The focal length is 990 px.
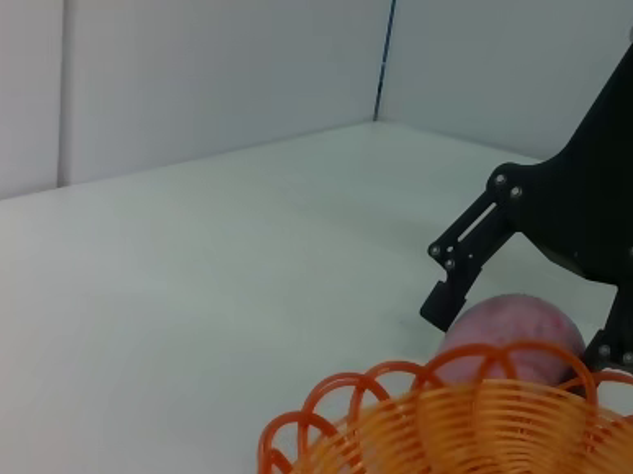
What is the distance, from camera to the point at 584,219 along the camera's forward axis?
346 millimetres

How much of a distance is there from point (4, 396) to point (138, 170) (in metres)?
0.28

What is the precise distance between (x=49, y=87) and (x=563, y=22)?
16.28 inches

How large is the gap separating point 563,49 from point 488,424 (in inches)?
20.30

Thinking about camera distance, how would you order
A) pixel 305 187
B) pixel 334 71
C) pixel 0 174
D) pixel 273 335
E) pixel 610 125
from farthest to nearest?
pixel 334 71 > pixel 305 187 > pixel 0 174 > pixel 273 335 > pixel 610 125

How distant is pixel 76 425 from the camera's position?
0.33 metres

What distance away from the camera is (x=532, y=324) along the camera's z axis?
0.36m

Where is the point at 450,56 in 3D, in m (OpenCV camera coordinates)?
(0.108, -0.146, 0.813)

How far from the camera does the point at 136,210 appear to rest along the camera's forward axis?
1.788ft

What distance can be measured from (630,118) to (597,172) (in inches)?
0.83

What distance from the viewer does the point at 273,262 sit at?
50.4 cm

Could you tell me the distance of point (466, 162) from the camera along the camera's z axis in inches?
30.01

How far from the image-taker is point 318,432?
0.29m

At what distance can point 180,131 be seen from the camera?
2.055 ft

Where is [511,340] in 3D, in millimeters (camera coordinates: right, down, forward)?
(69, 37, 349)

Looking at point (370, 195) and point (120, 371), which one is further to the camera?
point (370, 195)

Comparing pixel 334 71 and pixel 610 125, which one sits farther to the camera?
pixel 334 71
